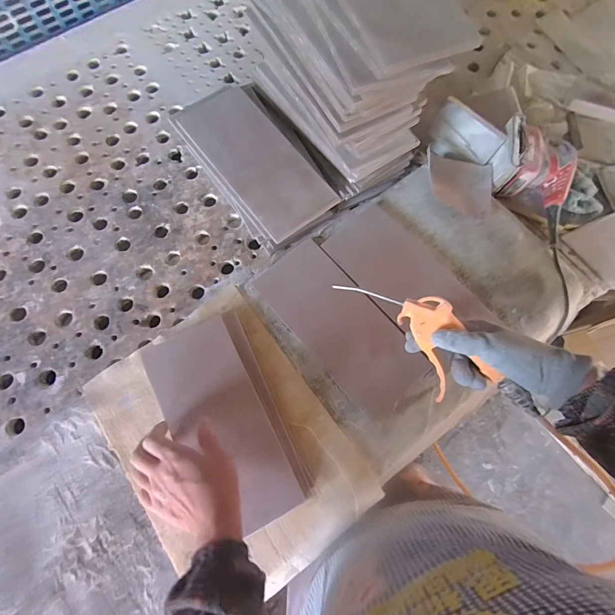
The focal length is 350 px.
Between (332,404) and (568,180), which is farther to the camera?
(568,180)

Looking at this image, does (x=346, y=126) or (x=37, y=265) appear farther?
(x=37, y=265)

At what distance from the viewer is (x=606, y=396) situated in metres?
0.325

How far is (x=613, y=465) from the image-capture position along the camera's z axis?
327mm

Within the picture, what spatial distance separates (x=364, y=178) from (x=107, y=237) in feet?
1.516

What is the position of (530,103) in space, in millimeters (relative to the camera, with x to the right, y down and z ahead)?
(451, -413, 712)

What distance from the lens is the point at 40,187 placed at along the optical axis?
655mm

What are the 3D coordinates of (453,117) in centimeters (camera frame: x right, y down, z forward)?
(25.6, -33.4, 61.8)

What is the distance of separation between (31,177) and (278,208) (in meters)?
0.497

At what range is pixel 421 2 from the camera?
0.427 meters

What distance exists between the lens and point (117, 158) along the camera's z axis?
26.54 inches

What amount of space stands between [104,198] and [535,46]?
992 millimetres

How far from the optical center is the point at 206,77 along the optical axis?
0.737 m

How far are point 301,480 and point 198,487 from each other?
146 mm

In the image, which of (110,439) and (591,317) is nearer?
(110,439)

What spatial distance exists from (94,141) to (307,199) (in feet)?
1.525

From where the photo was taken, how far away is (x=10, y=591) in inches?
18.01

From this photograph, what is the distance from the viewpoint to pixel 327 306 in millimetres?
547

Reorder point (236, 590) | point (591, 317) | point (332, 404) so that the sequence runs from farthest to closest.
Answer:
1. point (591, 317)
2. point (332, 404)
3. point (236, 590)

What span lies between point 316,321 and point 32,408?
46.6 cm

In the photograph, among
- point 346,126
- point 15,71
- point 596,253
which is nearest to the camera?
point 346,126

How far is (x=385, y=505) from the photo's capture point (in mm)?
564

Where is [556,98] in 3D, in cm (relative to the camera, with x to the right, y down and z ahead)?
(51.4, -43.1, 72.7)
